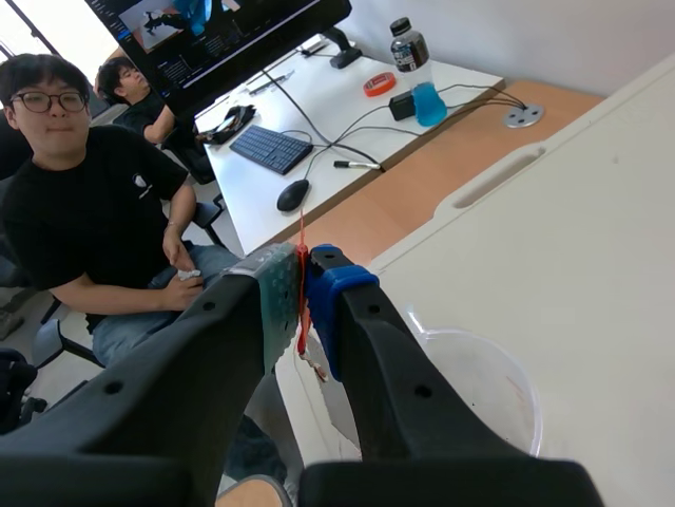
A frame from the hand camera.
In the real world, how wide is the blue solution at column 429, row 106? about 5.8 cm
